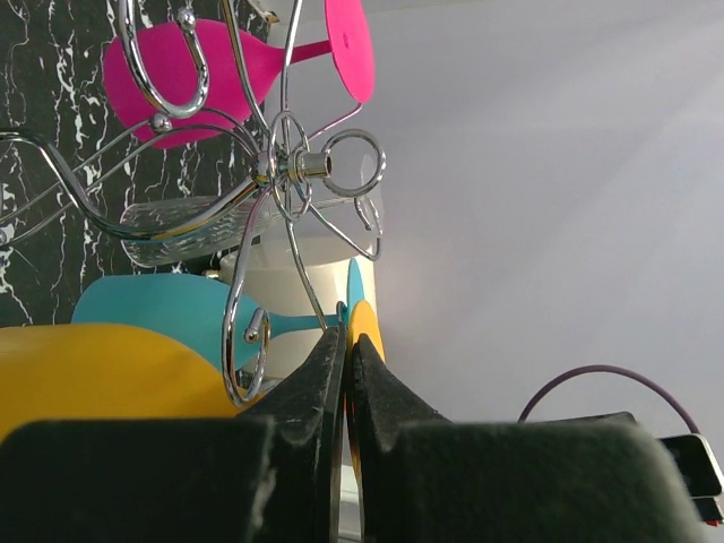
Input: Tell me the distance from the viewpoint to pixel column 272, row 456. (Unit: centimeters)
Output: 3.6 centimeters
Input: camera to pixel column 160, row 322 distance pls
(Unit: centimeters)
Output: 25.3 centimeters
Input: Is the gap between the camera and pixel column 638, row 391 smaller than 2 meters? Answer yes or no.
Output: Yes
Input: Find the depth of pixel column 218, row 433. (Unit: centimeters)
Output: 3.2 centimeters
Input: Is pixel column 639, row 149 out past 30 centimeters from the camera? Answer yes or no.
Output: Yes
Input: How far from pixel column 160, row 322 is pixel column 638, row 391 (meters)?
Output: 0.741 meters
